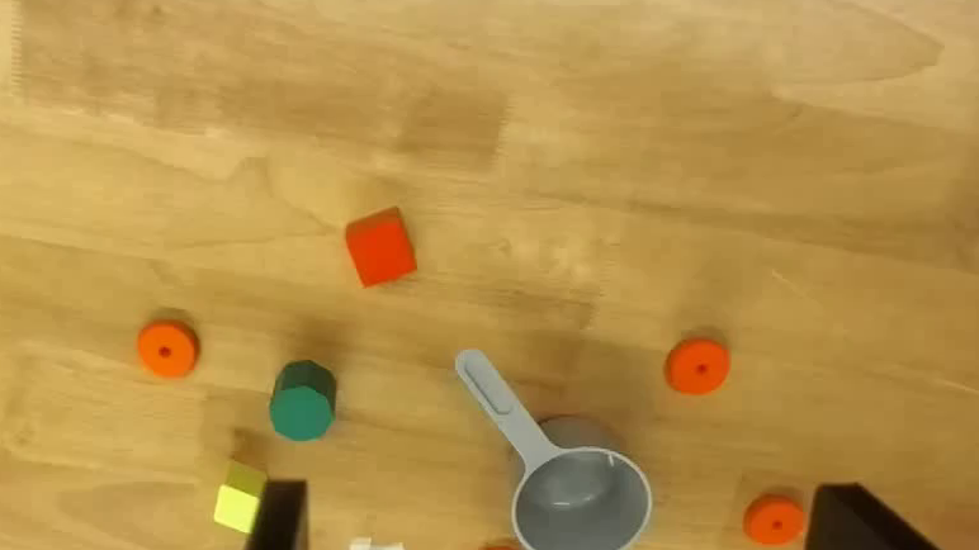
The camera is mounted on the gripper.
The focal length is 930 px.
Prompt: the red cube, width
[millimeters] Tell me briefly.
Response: Something like 36 mm.

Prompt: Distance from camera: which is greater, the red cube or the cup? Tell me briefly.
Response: Probably the cup.

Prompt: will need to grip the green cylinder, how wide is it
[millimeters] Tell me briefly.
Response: About 39 mm across.

